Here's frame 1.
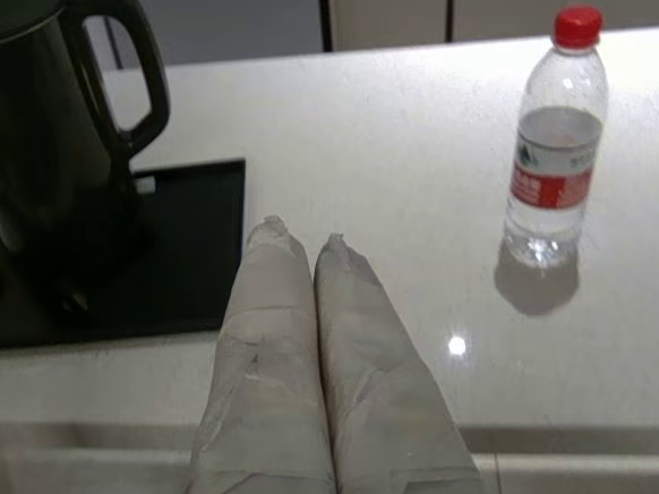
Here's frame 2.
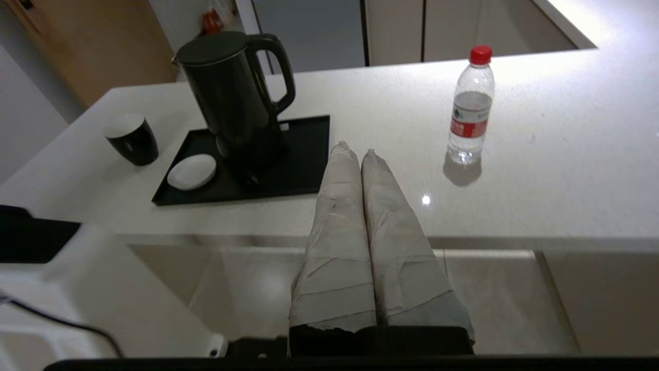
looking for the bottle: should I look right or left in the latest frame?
right
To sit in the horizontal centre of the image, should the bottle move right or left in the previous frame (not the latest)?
left
